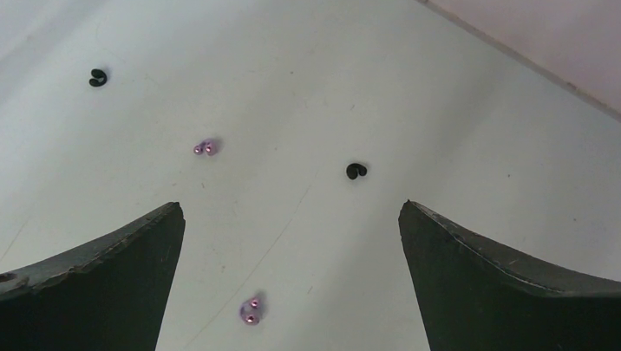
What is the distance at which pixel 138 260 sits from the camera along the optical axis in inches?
4.09

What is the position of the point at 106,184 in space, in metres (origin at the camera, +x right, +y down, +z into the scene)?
(-0.265, 0.011, 0.470)

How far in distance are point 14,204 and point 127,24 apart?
311mm

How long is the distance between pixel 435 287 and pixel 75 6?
2.265 ft

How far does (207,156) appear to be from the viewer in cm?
49.4

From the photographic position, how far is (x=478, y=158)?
519 mm

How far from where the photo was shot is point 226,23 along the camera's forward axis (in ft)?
1.90

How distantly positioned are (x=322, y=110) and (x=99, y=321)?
469 millimetres

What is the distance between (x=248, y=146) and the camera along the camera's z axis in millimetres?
503

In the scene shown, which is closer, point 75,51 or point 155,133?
point 155,133

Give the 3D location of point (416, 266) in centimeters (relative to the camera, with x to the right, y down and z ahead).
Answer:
(3.7, 3.2, 13.3)

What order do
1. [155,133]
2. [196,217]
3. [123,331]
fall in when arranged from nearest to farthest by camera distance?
[123,331] < [196,217] < [155,133]

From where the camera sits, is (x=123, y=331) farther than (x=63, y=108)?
No

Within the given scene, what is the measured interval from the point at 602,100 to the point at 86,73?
0.77m

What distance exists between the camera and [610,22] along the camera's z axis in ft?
1.61

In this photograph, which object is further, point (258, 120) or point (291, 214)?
point (258, 120)

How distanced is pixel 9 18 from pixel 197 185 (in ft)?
1.40

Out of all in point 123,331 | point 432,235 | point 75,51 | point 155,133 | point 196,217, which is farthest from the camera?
point 75,51

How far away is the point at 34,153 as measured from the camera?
0.48 meters

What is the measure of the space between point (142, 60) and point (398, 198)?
42.2 centimetres

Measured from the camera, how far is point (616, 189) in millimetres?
516

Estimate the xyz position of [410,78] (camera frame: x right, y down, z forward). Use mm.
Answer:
(149, -145, 561)

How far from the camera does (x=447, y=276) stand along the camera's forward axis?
0.354 feet
